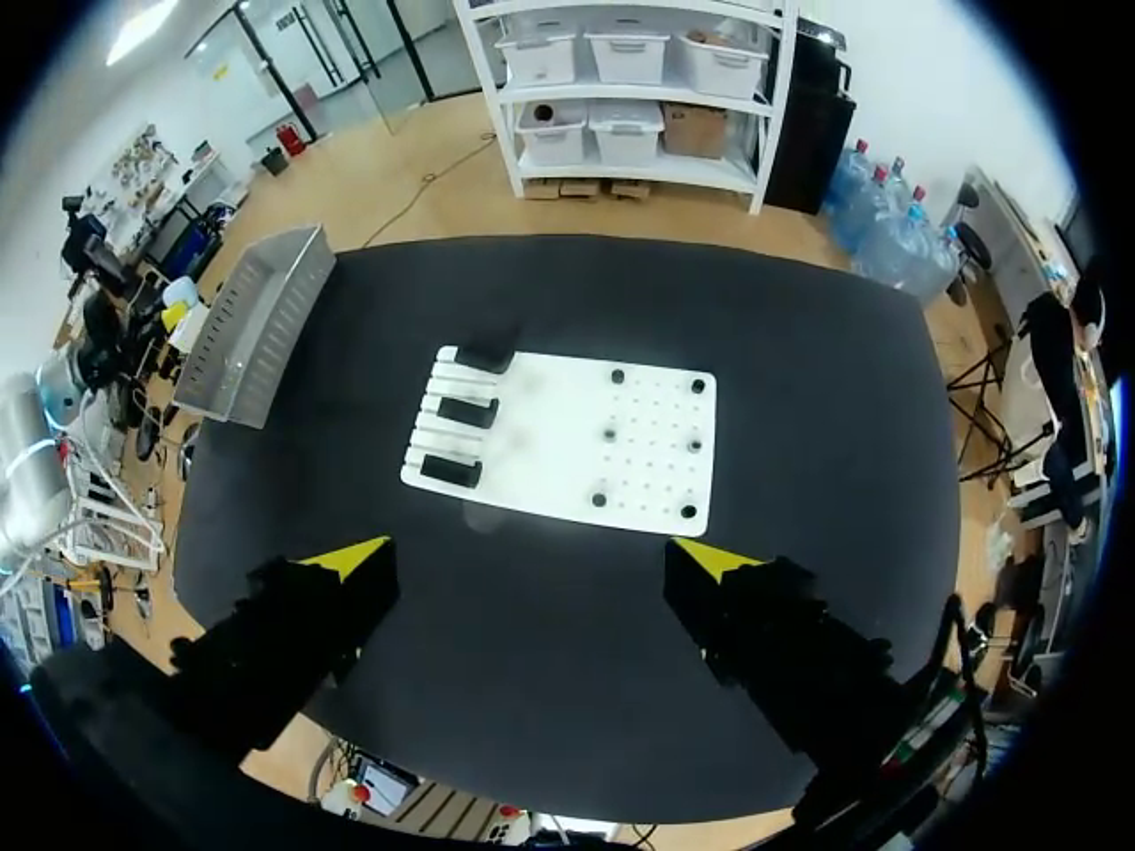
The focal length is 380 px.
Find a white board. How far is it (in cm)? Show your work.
Pixel: (573, 438)
Endpoints: (552, 516), (572, 358)
Span in pixels = sqrt((572 - 552)^2 + (516 - 358)^2) = 159 px
Actual span: about 15.6 cm
Depth = focal length * actual span / span in pixels = 380 * 15.6 / 159 = 37.3 cm
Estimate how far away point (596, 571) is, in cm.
30.5
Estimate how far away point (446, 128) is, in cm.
210.2
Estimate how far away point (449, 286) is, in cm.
45.0
